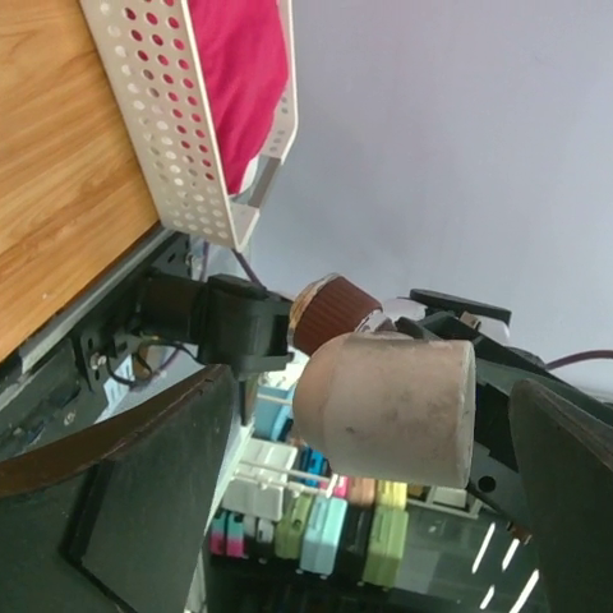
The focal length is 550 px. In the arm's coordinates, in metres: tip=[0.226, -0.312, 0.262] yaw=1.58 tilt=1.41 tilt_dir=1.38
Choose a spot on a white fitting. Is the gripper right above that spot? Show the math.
White fitting: pixel (386, 383)
Where the gripper would land: left of the image
Error right in the image ≈ -0.013 m (measured parallel to the ground, though from here the point appears right of the landing spot)
Error up in the image ≈ 0.033 m
Image right, in the arm's axes = (cos(yaw), sin(yaw)) = (cos(1.58), sin(1.58)) = (-0.009, 1.000)
Image up, in the arm's axes = (-sin(yaw), cos(yaw)) = (-1.000, -0.009)
Move = error right · image right + error up · image up = -0.013 · (-0.009, 1.000) + 0.033 · (-1.000, -0.009) = (-0.033, -0.013) m
New position = tip + move = (0.226, -0.312) + (-0.033, -0.013) = (0.193, -0.325) m
Length of the move = √((-0.033)² + (-0.013)²) = 0.035 m
Lined up (within 0.02 m)? 0.035 ≥ 0.02, so no
